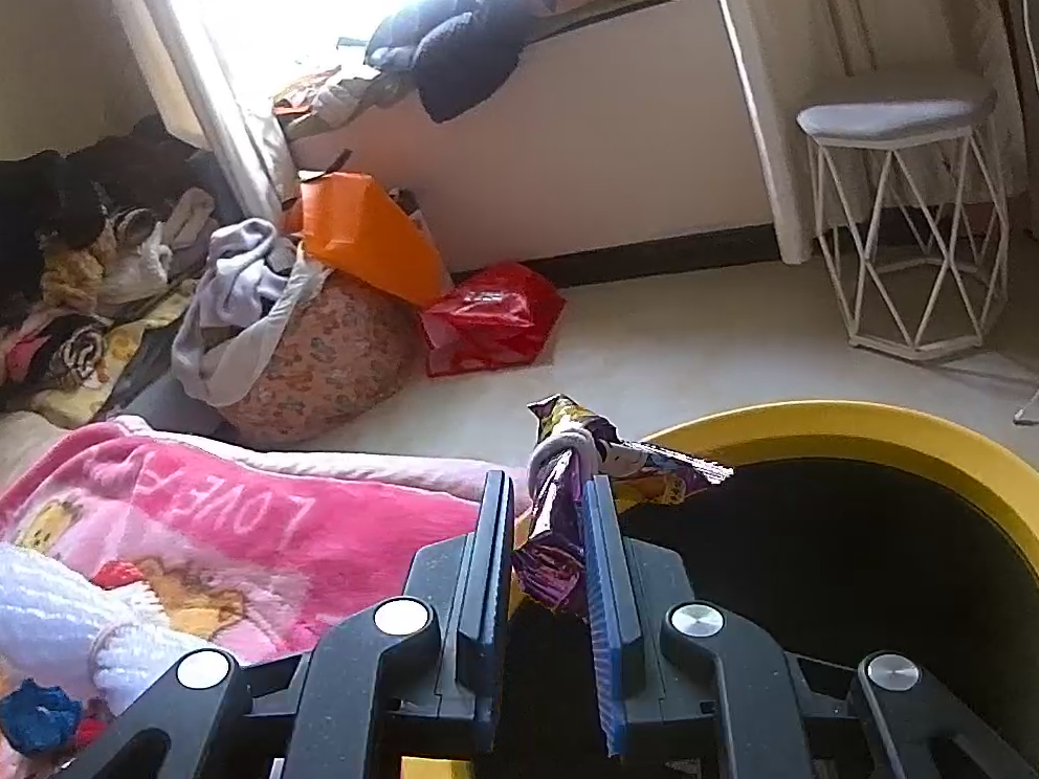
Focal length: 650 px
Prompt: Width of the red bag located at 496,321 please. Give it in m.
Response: 0.354 m

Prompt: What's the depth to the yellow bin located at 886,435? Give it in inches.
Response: 10.1 in

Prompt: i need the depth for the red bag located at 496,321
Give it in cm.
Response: 151.1 cm

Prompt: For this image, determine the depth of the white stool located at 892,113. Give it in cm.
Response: 80.2 cm

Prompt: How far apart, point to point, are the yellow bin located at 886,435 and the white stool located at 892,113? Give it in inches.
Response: 29.3 in

